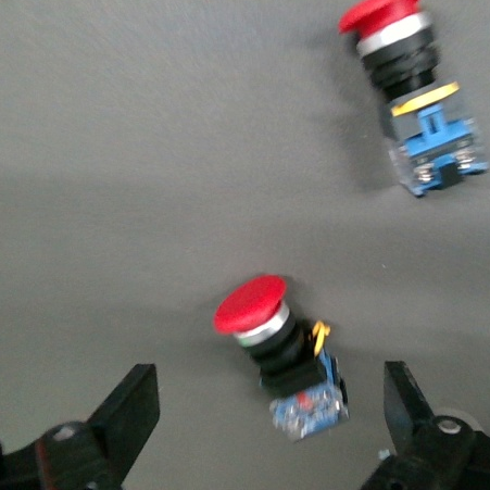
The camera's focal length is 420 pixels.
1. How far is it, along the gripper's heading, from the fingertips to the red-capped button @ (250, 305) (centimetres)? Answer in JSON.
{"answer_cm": 3}
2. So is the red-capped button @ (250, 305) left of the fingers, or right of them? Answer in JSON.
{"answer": "left"}
